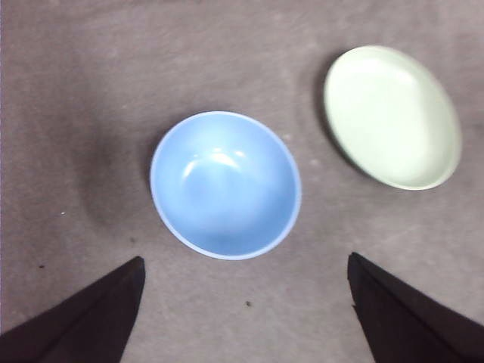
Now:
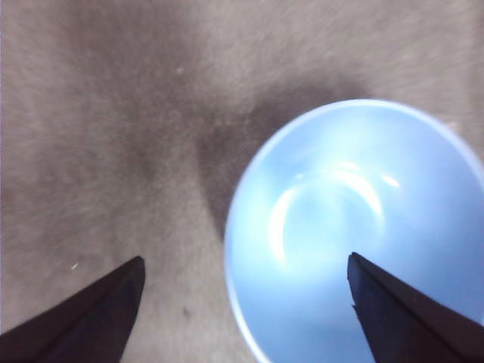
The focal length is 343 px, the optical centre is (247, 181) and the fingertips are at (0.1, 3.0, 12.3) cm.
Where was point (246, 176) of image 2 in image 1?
[155, 156]
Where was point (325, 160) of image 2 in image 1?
[205, 147]
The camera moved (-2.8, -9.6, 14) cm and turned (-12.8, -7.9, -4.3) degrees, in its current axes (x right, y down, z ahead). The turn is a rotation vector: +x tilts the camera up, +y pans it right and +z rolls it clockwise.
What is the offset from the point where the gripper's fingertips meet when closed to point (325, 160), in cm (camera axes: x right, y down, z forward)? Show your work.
Match in image 1: (205, 147)
Lens distortion: small
Corrected for the turn = (205, 147) rotated by (12.8, 7.9, 4.3) degrees = (258, 66)
Disparity in y = 66 − 160 = -94 px
Pixels from centre = 66 − 181 = -115 px
Depth = (focal length × move down − pixels from centre × move ahead) / disparity = (343 × (-9.6) − (-115) × 14) / (-94) = (-3292.8 − (-1610)) / (-94) = -1682.8 / (-94) = 17.9 cm
Right of the camera = (x − centre x) × depth / focal length = (325 − 247) × 17.9 / 343 = 4.1 cm
Down from the camera = (y − centre y) × depth / focal length = (160 − 181) × 17.9 / 343 = -1.1 cm
From the fingertips = (right, down, depth) − fingertips = (4.1, -1.1, 17.9) − (0.1, 3.0, 12.3) = (4.0, -4.1, 5.6) cm
Between the fingers? no
